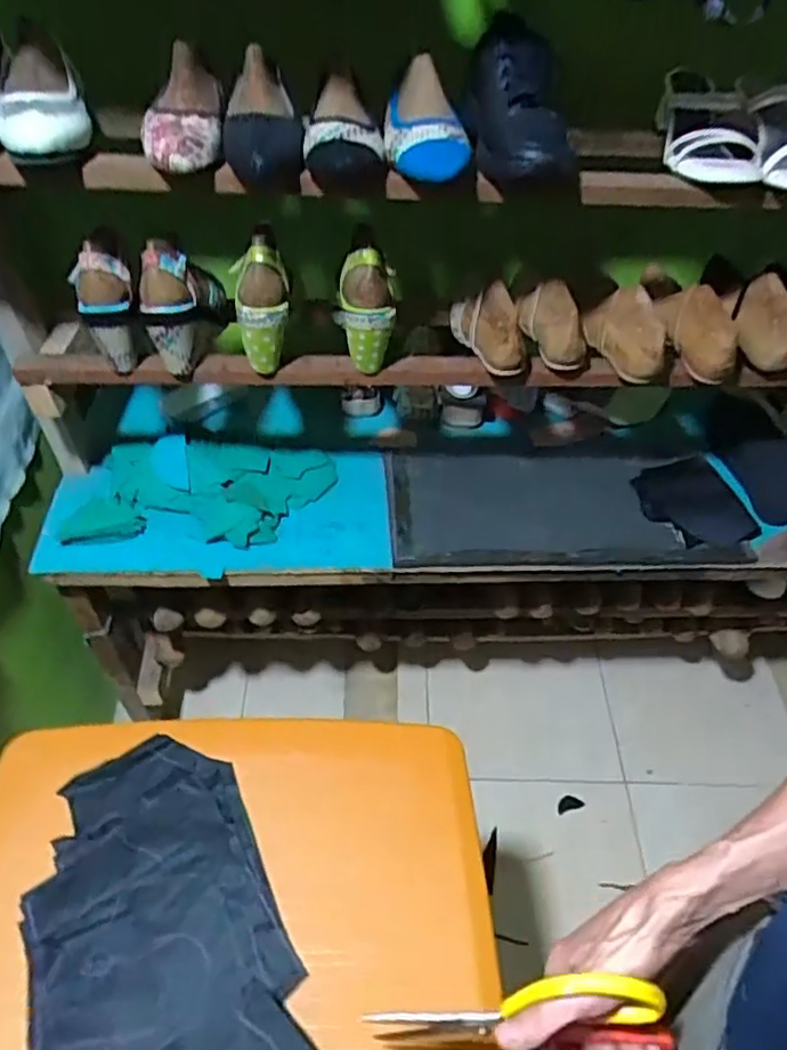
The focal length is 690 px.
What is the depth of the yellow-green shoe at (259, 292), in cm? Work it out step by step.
Opposite edges: (256, 228), (274, 374)
True span across the view ≈ 17.9 cm
Apparent span = √((274 − 256)² + (374 − 228)²) = 147 px
Distance = focal length × true span ÷ apparent span = 690 × 17.9 ÷ 147 = 84.0 cm
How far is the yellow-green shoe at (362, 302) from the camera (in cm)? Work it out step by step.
Opposite edges: (374, 247), (358, 371)
True span across the view ≈ 15.4 cm
Apparent span = √((374 − 358)² + (371 − 247)²) = 125 px
Distance = focal length × true span ÷ apparent span = 690 × 15.4 ÷ 125 = 85.0 cm
